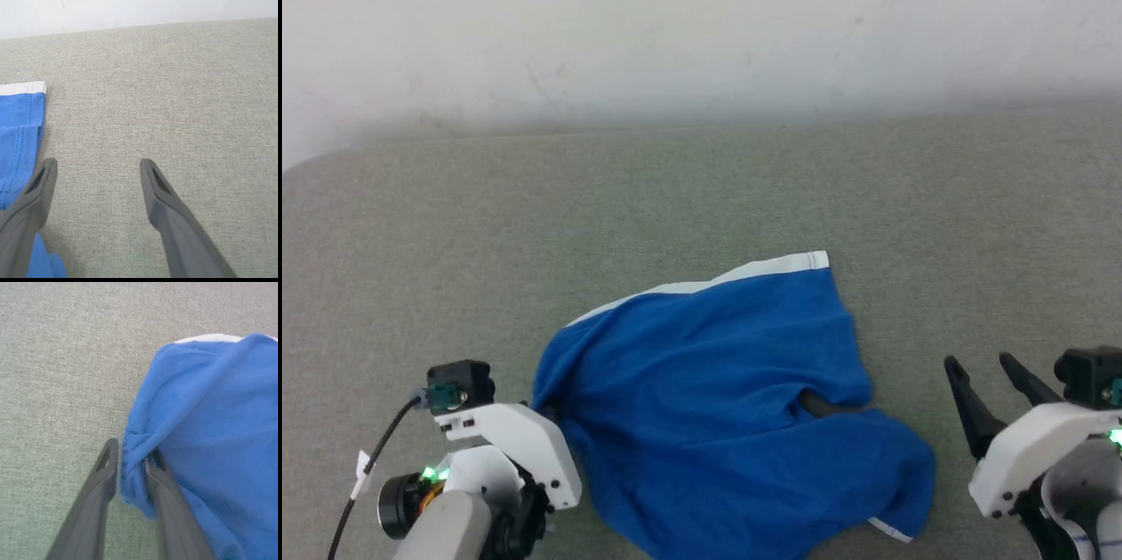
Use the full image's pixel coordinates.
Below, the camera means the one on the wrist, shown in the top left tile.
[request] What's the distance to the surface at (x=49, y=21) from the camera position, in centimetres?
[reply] 48.0 centimetres
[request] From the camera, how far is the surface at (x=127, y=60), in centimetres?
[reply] 29.0 centimetres
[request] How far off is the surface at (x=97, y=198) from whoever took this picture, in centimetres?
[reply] 17.3 centimetres
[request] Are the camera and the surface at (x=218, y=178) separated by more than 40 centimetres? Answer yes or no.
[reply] no
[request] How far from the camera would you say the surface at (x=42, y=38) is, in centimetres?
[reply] 35.7 centimetres
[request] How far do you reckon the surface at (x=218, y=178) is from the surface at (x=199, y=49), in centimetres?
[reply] 19.1 centimetres
